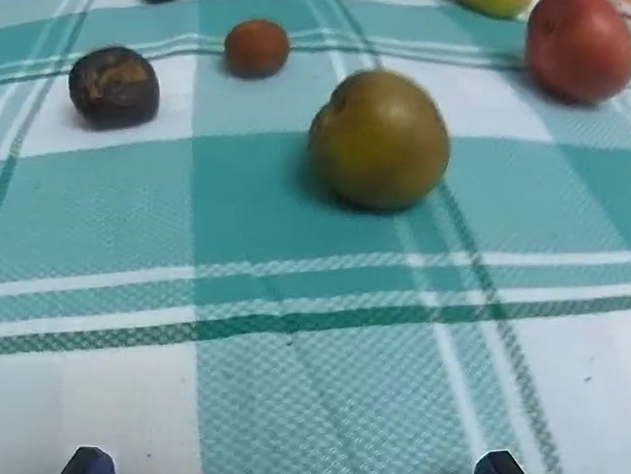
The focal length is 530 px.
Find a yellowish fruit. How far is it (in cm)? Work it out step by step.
Position in the image: (376, 141)
Edges: (332, 93), (429, 191)
Apparent span = √((429 - 332)² + (191 - 93)²) = 138 px
True span ≈ 4.6 cm
Distance = focal length × true span / apparent span = 530 × 4.6 / 138 = 17.7 cm
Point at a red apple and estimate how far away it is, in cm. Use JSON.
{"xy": [581, 48], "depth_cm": 22.0}
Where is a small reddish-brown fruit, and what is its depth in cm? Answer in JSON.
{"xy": [256, 44], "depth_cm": 22.9}
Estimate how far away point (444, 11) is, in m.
0.326
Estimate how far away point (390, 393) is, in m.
0.142
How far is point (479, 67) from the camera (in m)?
0.270
